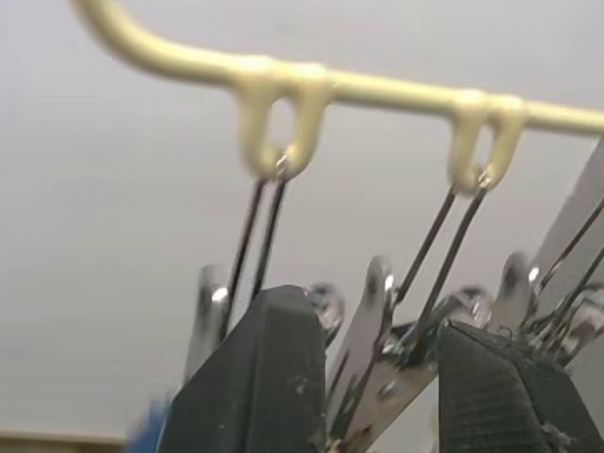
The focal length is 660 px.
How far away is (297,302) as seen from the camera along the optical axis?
89 millimetres

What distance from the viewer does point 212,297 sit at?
15.6 centimetres

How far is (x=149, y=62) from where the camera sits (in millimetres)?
184

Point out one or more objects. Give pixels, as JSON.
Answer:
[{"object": "metal clip", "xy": [369, 370]}]

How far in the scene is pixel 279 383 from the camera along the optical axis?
7.2 cm

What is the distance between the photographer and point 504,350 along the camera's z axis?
0.084 metres

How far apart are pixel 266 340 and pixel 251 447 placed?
0.017 m

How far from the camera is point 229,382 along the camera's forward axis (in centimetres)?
7.1

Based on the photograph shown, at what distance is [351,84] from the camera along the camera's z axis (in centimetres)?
19.1

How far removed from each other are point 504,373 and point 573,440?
14 millimetres

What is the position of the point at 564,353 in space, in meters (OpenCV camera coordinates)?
(0.102, 0.049, 0.249)

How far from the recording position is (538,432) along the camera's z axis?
0.068m

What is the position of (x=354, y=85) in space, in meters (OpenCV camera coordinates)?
(0.015, -0.040, 0.194)
